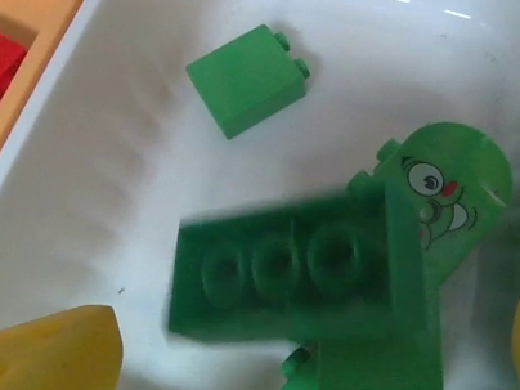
After spinning the image a half circle, would the white plastic tray at column 509, row 21 lie right or left of centre?
A: right
B: left
Answer: B
From the middle of the image, which direction, right or left, should a sideways sweep go so that it reaches the border having never met the white plastic tray at column 509, row 21?
A: right
B: left
Answer: B
